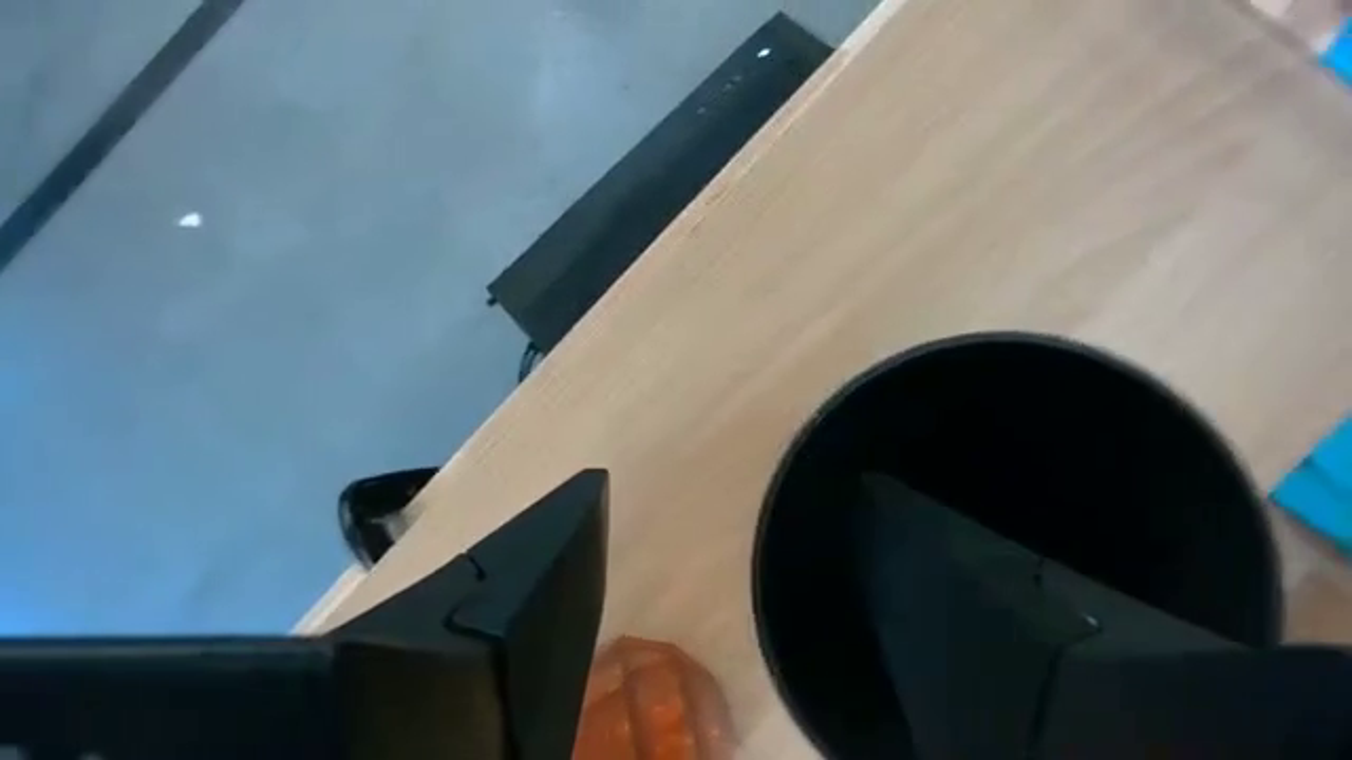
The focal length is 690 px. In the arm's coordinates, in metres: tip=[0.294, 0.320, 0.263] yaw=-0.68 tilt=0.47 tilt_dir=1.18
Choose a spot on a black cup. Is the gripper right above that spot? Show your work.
Black cup: pixel (1129, 457)
Spot straight below the gripper: (765, 478)
Gap right in the image ≈ 0.063 m
Gap up in the image ≈ 0.007 m
Image right, in the arm's axes = (cos(yaw), sin(yaw)) = (cos(-0.68), sin(-0.68)) = (0.778, -0.629)
Image up, in the arm's axes = (-sin(yaw), cos(yaw)) = (0.629, 0.778)
Move = gap right × image right + gap up × image up = 0.063 × (0.778, -0.629) + 0.007 × (0.629, 0.778) = (0.053, -0.034) m
New position = tip + move = (0.294, 0.320) + (0.053, -0.034) = (0.347, 0.286) m
Distance to move = √(0.053² + (-0.034)²) = 0.063 m
Lined up (within 0.02 m)? 0.063 ≥ 0.02, so no
